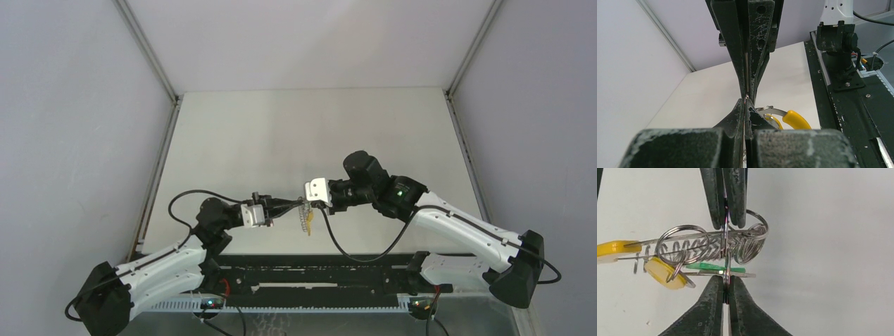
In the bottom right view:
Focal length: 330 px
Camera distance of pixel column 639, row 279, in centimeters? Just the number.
33.3

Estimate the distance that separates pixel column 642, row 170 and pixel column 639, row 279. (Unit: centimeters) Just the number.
11.7

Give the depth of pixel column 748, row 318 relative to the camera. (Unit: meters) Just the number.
0.094

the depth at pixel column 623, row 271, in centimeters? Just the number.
32.8

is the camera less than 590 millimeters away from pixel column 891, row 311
Yes.

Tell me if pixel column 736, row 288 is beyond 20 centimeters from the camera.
No.

